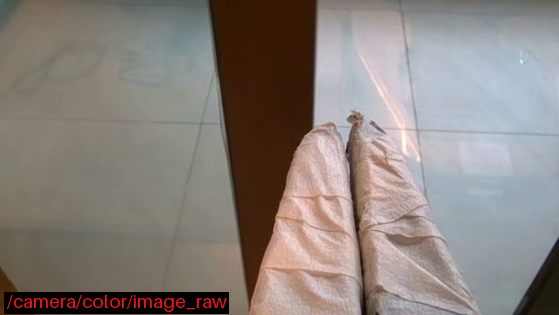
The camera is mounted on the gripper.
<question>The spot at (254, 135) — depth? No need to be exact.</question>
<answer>Somewhere near 484 mm.</answer>
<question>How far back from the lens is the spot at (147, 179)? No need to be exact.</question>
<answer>I'd estimate 606 mm.</answer>
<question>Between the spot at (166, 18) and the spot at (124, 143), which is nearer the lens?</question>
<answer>The spot at (166, 18) is closer.</answer>
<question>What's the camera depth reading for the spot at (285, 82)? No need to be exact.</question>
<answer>Somewhere near 435 mm.</answer>
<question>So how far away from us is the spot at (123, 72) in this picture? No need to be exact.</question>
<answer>Looks like 494 mm.</answer>
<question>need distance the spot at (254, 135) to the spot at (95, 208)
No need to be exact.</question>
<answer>About 277 mm, straight-line.</answer>
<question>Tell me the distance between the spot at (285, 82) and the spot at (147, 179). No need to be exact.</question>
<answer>The distance is about 239 mm.</answer>
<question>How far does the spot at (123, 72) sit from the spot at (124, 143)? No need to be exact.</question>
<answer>Straight line: 97 mm.</answer>
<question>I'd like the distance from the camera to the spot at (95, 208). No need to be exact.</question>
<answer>I'd say 664 mm.</answer>
